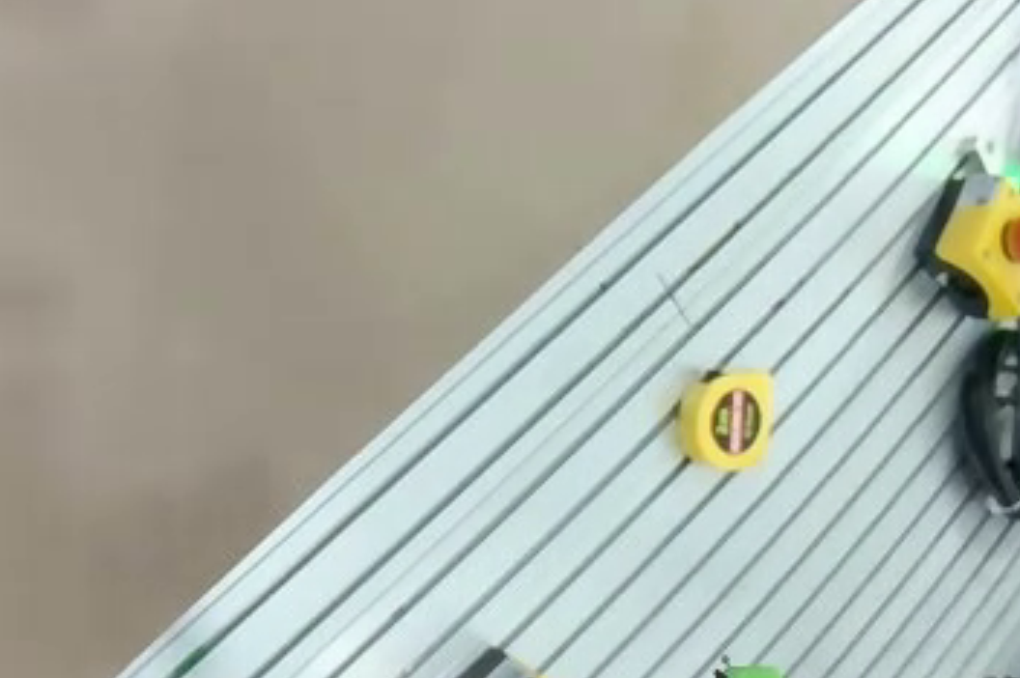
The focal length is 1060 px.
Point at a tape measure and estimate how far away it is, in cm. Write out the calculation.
Location: (728, 409)
Opposite edges: (725, 372), (725, 467)
Span in the image = 467 - 372 = 95 px
Real span ≈ 5.7 cm
Depth = focal length × real span / span in the image = 1060 × 5.7 / 95 = 63.6 cm
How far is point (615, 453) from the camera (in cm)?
61.0
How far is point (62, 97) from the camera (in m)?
0.34
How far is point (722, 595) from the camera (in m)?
0.66
